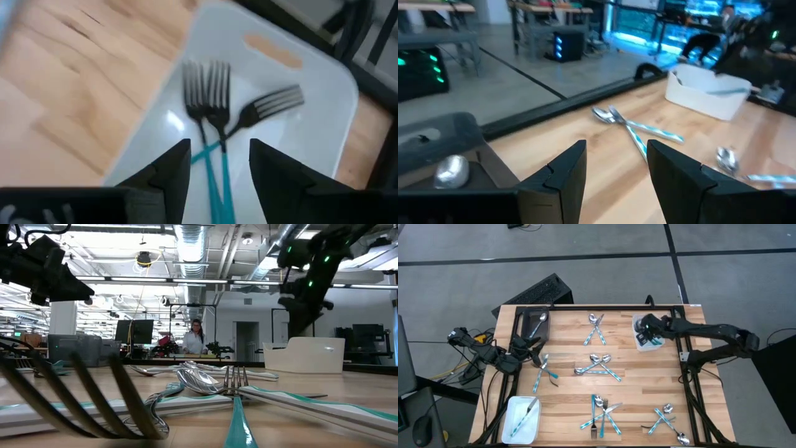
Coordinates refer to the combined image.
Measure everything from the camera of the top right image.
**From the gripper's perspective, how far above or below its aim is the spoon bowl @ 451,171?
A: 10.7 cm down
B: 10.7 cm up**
A

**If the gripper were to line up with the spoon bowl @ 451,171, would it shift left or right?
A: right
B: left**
B

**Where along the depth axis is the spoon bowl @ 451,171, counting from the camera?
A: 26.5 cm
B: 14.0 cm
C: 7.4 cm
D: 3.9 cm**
A

